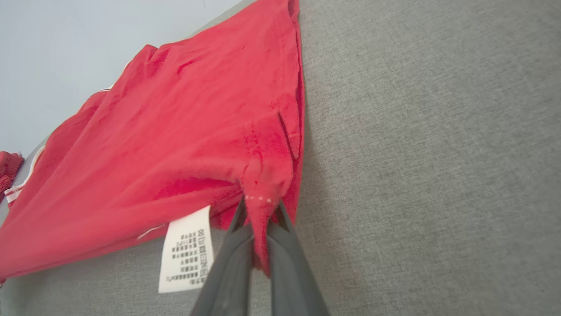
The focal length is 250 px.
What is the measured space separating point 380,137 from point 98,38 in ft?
2.40

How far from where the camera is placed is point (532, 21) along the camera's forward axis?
0.481ft

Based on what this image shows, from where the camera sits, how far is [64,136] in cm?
33.2

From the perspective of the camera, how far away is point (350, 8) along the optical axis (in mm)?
226

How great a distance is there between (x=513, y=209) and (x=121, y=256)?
245 millimetres

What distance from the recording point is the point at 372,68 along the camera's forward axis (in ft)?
0.57

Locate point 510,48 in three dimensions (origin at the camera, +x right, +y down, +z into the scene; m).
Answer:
(0.125, -0.059, 0.143)

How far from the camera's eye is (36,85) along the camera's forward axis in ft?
2.23

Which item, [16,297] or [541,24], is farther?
[16,297]

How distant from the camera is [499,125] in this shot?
0.12 metres

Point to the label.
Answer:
(185,250)

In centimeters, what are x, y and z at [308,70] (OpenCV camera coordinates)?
(2.2, -6.6, 20.3)

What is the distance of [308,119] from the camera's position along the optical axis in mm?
175

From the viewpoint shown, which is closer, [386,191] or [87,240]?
[386,191]

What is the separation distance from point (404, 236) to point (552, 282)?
0.05m

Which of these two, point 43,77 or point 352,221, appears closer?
point 352,221

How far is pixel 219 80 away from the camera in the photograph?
24.8cm

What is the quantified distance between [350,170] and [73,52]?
0.79 metres
